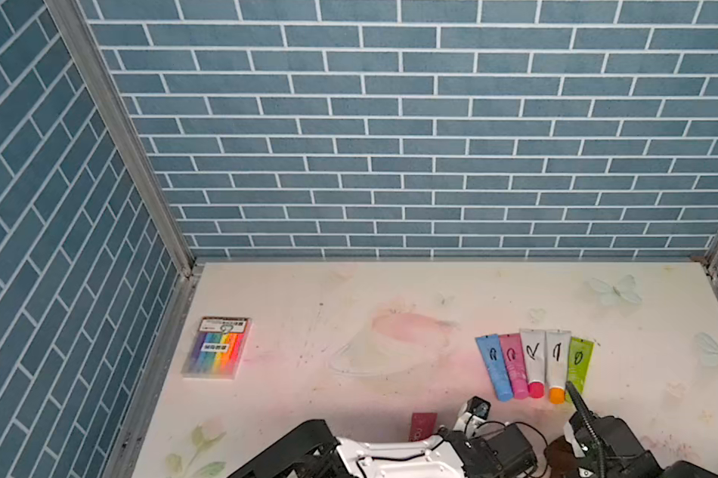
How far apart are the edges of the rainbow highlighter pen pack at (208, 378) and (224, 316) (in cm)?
12.5
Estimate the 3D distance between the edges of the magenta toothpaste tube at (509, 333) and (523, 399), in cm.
14.5
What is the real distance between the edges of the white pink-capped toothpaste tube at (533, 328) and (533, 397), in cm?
15.4
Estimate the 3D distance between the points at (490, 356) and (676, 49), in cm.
60.8
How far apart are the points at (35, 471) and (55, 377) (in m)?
0.137
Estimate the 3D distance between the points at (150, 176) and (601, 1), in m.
0.859
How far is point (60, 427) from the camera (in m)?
0.848
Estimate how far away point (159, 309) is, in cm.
118.4
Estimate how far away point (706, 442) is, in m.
0.966
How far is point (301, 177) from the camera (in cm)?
110.1
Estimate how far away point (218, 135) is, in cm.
103.2
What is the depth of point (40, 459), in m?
0.804
